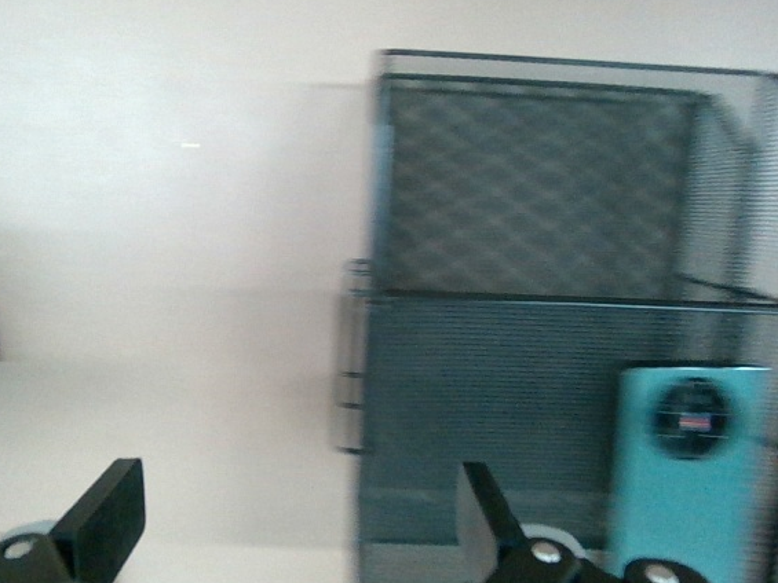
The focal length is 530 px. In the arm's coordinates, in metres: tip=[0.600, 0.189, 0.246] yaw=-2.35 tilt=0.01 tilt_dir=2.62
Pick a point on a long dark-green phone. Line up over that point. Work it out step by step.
Long dark-green phone: at (687, 479)
Spot straight below the gripper: (322, 320)
Error right in the picture ≈ 0.193 m
Error up in the picture ≈ -0.061 m
Picture right, in the arm's axes = (cos(yaw), sin(yaw)) = (cos(-2.35), sin(-2.35)) = (-0.703, -0.711)
Picture up, in the arm's axes = (-sin(yaw), cos(yaw)) = (0.711, -0.703)
Move = error right · picture right + error up · picture up = 0.193 · (-0.703, -0.711) + (-0.061) · (0.711, -0.703) = (-0.179, -0.094) m
Goal = tip + move = (0.600, 0.189) + (-0.179, -0.094) = (0.421, 0.095) m
Length of the move = √((-0.179)² + (-0.094)²) = 0.202 m
Lined up before moving (within 0.02 m)? 0.202 ≥ 0.02, so no
